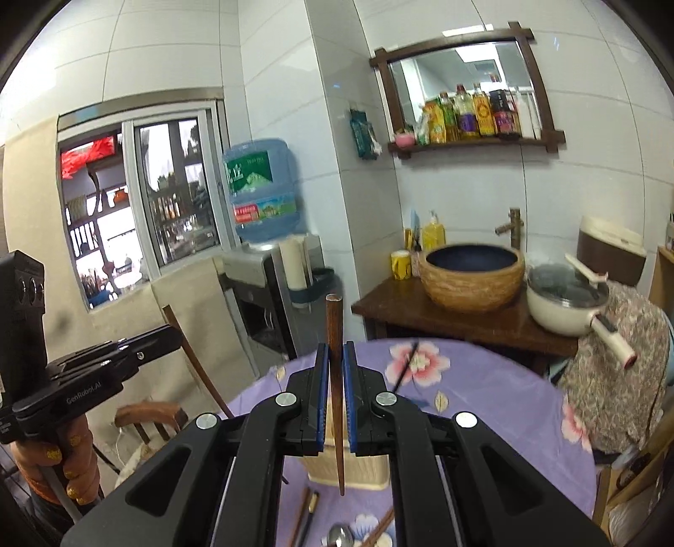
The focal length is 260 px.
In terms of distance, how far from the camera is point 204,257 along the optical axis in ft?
3.35

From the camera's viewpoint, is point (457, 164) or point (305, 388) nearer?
point (305, 388)

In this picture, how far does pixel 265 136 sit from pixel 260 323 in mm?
868

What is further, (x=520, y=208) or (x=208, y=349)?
(x=208, y=349)

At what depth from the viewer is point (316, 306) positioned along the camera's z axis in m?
1.06

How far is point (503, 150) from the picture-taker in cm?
76.0

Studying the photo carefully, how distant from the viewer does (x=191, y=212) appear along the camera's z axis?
3.362ft

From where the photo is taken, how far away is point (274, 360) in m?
1.06

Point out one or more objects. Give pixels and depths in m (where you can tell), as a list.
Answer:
- black utensil handle [405, 366]: 0.578 m
- spoon [340, 535]

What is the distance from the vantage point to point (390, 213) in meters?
1.11

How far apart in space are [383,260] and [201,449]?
3.565ft

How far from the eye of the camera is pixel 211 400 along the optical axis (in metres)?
1.04

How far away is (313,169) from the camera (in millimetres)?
908

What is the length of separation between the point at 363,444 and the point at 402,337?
91.9 centimetres

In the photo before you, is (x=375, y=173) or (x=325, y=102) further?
(x=375, y=173)

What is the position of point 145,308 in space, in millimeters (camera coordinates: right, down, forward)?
(-752, 97, 812)

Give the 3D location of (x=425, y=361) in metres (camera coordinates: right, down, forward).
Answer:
(0.214, 0.188, 0.580)

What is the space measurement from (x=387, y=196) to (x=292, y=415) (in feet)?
3.67
